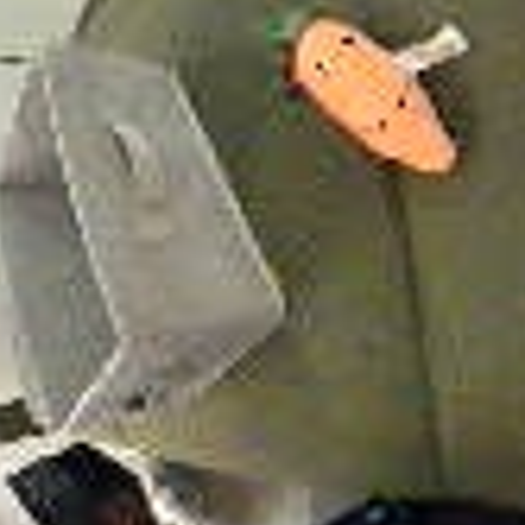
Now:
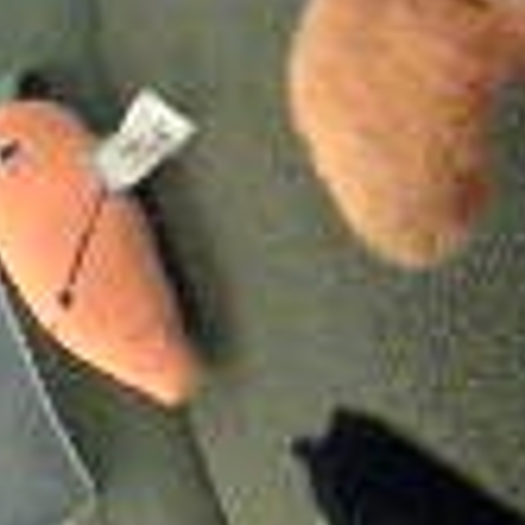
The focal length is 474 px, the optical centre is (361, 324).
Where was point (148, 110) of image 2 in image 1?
[446, 34]
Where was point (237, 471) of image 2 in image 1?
[447, 239]
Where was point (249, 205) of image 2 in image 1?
[489, 85]
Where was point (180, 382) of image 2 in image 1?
[449, 159]
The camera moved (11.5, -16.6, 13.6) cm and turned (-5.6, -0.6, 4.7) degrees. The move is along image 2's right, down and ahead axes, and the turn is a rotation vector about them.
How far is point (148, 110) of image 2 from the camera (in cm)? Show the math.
Same point in image 1: (446, 34)
Lens distortion: too large to triangulate
Estimated depth ≈ 13.7 cm
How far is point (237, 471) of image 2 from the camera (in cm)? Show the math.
Same point in image 1: (447, 239)
Lens distortion: too large to triangulate
Estimated depth ≈ 20.0 cm
